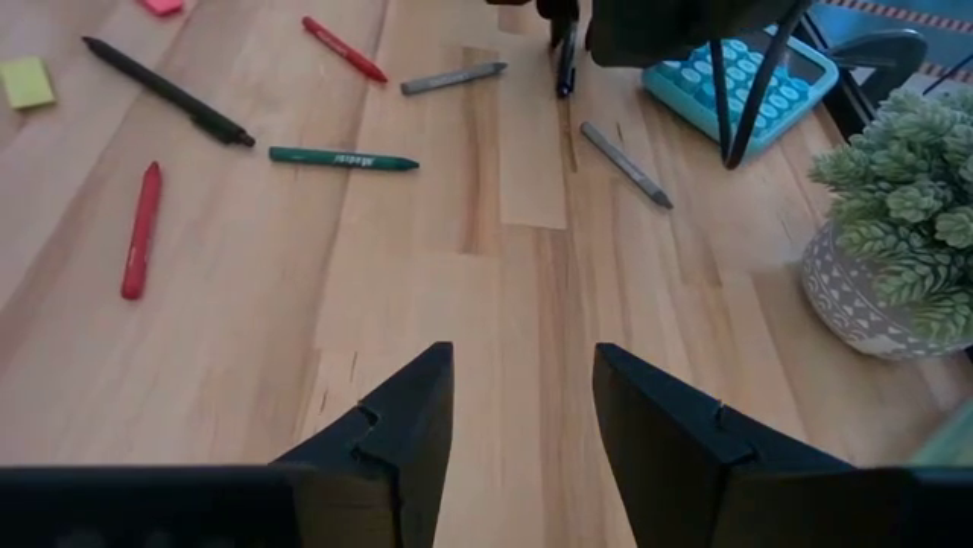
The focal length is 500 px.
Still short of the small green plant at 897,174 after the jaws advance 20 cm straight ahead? Nope
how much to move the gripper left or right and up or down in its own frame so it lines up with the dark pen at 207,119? Go 17.8 cm left and 4.1 cm up.
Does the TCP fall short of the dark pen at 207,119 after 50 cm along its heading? Nope
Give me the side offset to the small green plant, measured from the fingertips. Looks like 18.4 cm right.
